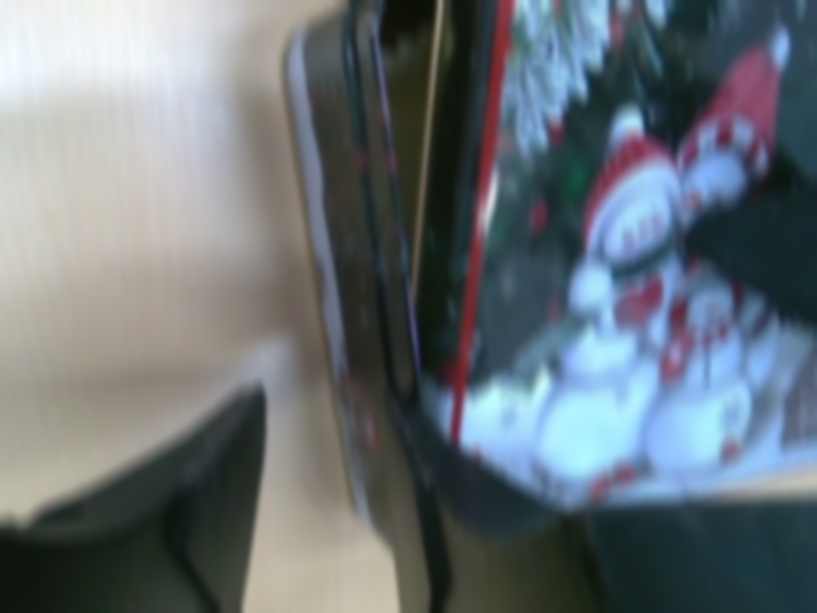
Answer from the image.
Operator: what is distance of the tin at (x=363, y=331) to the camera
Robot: 152 mm
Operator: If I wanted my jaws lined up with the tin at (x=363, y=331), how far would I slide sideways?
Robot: 11 mm to the right
